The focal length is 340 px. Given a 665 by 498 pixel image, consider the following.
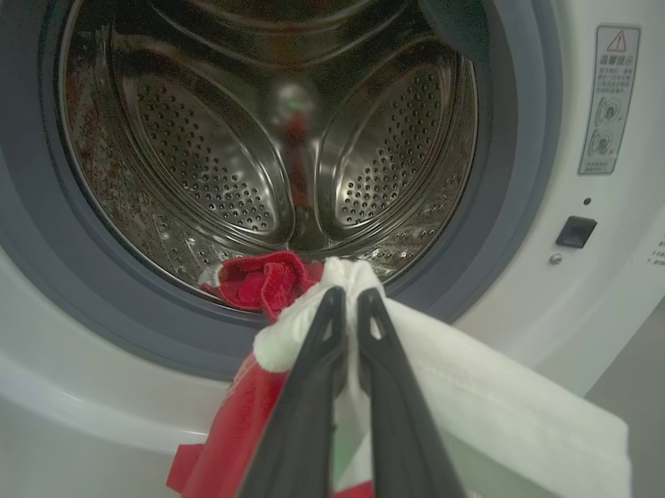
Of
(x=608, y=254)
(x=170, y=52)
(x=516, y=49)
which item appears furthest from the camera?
(x=170, y=52)

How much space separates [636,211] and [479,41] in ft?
0.490

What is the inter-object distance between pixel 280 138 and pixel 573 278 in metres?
0.404

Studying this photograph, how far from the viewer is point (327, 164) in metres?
0.500

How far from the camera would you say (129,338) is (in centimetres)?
23.2

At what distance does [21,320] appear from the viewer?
216 mm

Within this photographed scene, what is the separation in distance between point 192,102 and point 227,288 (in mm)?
294

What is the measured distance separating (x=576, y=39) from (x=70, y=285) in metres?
0.310

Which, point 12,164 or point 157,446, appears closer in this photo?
point 12,164

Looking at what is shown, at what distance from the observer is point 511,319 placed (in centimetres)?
25.9

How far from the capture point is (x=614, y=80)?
0.170 meters

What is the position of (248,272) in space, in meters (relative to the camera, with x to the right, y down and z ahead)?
(-0.073, 0.021, 0.302)

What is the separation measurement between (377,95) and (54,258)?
15.04 inches

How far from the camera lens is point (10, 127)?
0.552 feet

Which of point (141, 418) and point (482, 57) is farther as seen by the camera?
point (141, 418)

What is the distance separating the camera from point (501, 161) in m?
0.203

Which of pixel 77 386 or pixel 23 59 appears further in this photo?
pixel 77 386

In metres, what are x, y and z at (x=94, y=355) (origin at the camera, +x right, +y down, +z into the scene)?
(-0.162, 0.073, 0.238)

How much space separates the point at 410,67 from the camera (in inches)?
15.90

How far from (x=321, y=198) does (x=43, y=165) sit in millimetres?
360

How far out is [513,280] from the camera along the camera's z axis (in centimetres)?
24.0

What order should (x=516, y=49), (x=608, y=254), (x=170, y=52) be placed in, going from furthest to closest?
(x=170, y=52) → (x=608, y=254) → (x=516, y=49)

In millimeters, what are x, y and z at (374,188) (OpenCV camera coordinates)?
(63, -91, 509)
